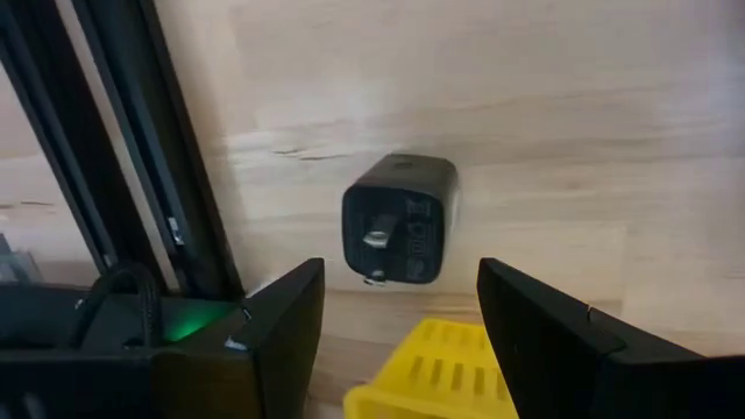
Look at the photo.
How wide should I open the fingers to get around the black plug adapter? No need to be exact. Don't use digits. thirty-three millimetres
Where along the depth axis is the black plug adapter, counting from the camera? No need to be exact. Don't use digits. one hundred thirteen millimetres
